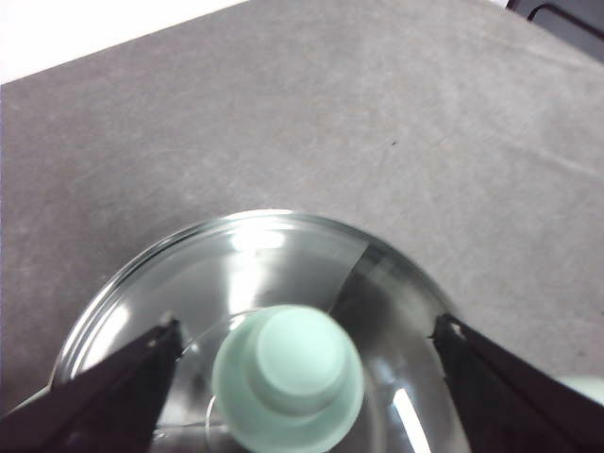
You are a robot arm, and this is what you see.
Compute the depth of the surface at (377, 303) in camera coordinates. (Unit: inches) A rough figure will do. 7 inches.
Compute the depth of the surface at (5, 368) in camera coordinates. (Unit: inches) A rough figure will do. 11 inches.
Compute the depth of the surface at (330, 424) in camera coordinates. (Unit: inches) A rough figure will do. 5 inches.
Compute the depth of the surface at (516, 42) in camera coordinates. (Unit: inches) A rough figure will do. 24 inches.
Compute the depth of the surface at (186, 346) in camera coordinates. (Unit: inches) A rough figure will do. 7 inches.
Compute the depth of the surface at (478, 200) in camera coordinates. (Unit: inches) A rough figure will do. 17 inches.
